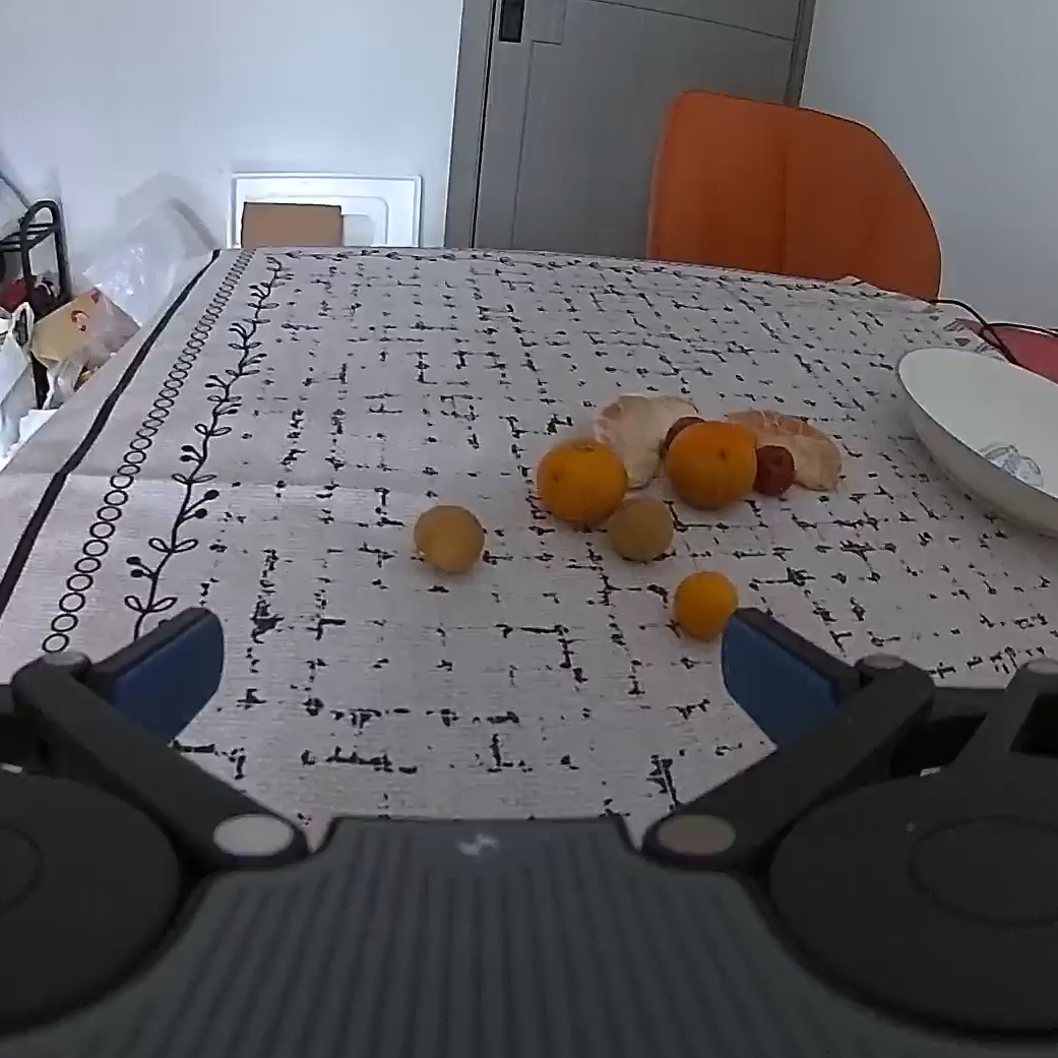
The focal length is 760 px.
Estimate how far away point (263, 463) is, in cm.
33.9
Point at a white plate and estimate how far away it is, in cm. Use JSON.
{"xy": [1029, 446], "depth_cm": 42.0}
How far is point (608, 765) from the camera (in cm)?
21.9
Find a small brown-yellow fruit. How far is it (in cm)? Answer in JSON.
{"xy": [446, 534], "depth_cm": 28.8}
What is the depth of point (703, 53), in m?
1.654
